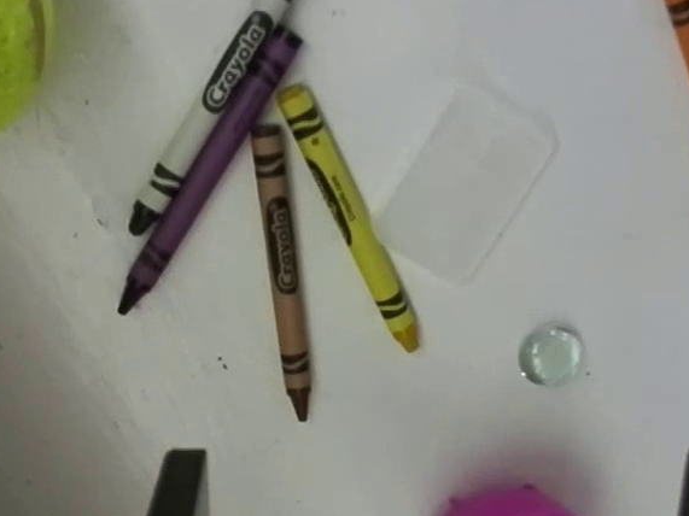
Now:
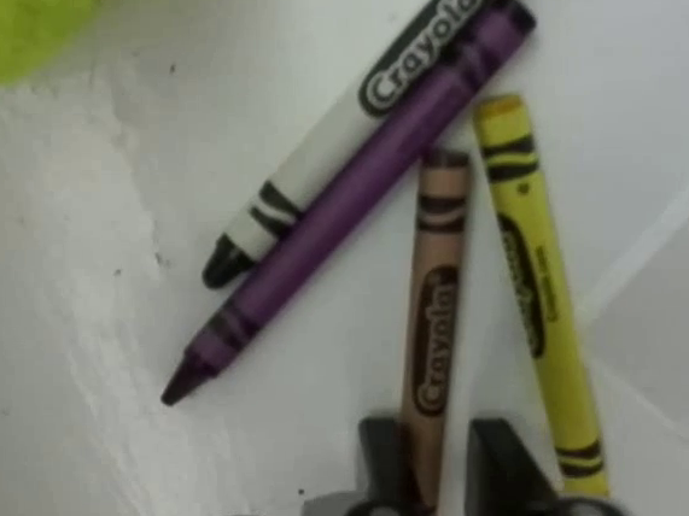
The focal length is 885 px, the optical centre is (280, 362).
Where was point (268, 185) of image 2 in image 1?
[158, 165]
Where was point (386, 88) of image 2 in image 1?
[218, 94]
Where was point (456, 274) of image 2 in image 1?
[286, 201]
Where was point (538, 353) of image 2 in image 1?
[349, 242]
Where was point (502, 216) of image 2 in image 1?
[307, 160]
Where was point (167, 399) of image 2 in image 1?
[121, 311]
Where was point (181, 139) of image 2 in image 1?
[100, 145]
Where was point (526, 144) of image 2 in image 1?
[313, 113]
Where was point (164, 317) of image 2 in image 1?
[110, 259]
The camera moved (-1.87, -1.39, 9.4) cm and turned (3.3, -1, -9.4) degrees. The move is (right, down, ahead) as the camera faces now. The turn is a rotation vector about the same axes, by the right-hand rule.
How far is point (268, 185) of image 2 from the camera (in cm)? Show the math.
Same point in image 1: (158, 165)
Lens distortion: small
Without the rotation = (158, 165) rotated by (-3.3, 1, 9.4) degrees = (204, 202)
Shift in x = 204 - 268 = -64 px
Pixels from centre = 204 - 280 = -76 px
Depth = (focal length * move right - pixels from centre * move ahead) / shift = (885 * (-1.87) - (-76) * 9.4) / (-64) = (-1654.95 - (-714.4)) / (-64) = -940.55 / (-64) = 14.7 cm
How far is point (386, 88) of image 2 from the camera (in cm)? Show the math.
Same point in image 1: (218, 94)
Lens distortion: small
Without the rotation = (218, 94) rotated by (-3.3, 1, 9.4) degrees = (274, 144)
Shift in x = 274 - 386 = -112 px
Pixels from centre = 274 - 280 = -6 px
Depth = (focal length * move right - pixels from centre * move ahead) / shift = (885 * (-1.87) - (-6) * 9.4) / (-112) = (-1654.95 - (-56.4)) / (-112) = -1598.55 / (-112) = 14.3 cm
